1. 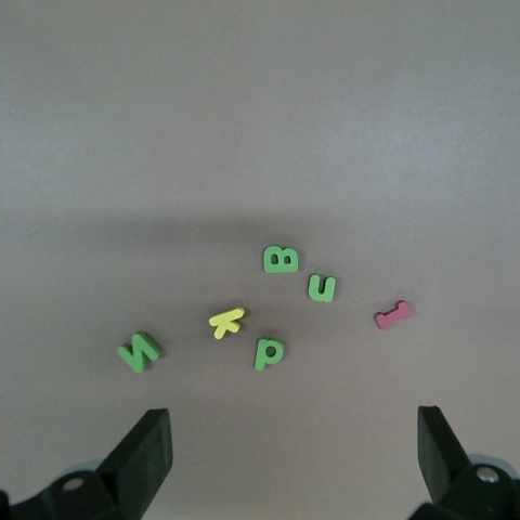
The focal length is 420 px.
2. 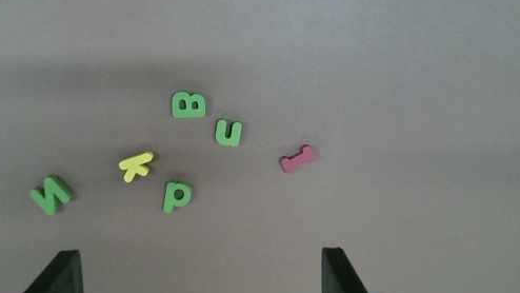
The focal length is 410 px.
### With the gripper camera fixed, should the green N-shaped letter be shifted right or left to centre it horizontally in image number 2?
right

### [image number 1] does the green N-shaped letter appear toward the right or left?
left

